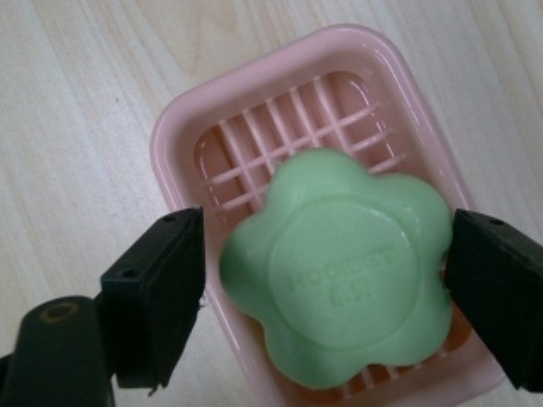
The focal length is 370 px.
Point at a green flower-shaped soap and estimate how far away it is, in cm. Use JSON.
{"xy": [331, 258], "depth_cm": 9.3}
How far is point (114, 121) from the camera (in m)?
0.149
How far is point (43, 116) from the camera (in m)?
0.150
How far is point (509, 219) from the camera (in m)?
0.143
